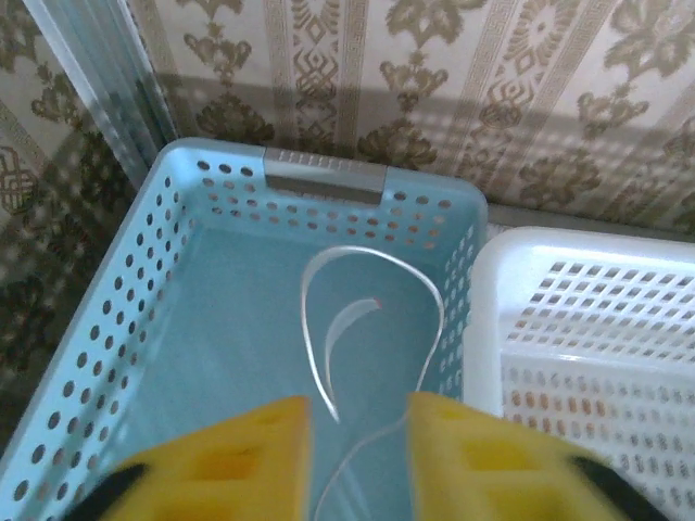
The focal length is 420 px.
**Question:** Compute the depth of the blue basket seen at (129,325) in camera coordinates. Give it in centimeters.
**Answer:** Close to 25.1cm.

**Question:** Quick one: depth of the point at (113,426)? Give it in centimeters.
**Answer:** About 25.0cm.

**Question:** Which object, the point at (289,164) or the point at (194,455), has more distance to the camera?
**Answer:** The point at (289,164).

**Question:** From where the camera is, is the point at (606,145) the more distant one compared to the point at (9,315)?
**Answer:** Yes.

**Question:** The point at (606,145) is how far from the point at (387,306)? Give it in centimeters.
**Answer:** roughly 21.1cm

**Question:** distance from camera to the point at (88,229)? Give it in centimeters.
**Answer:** Estimated at 33.5cm.

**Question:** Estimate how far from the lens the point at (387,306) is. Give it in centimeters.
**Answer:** The depth is 31.4cm.

